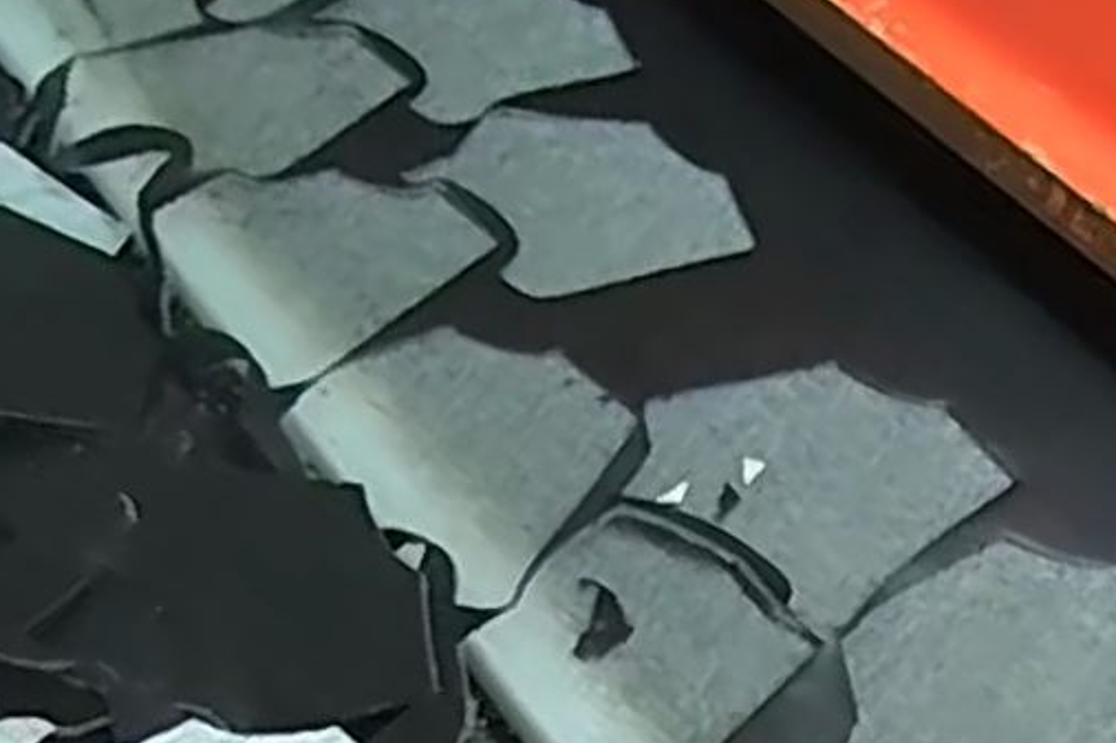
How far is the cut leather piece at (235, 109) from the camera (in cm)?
62.3
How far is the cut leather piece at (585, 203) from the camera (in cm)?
59.8
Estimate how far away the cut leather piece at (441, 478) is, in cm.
52.8
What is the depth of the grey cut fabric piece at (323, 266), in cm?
57.9
